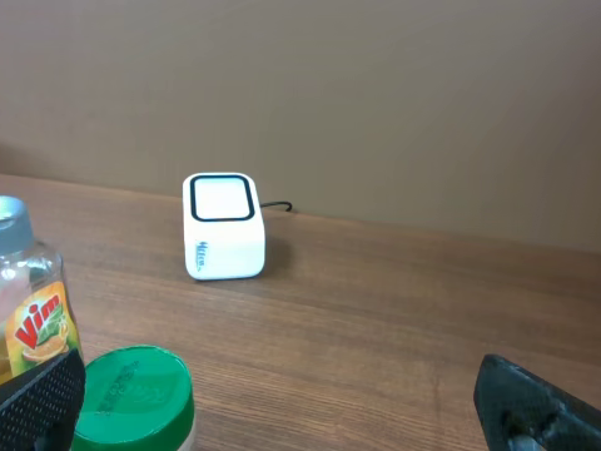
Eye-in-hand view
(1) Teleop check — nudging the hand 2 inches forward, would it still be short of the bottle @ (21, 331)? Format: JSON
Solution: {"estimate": true}
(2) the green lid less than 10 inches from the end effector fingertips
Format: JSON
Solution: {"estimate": true}
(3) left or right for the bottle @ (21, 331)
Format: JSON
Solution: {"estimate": "left"}
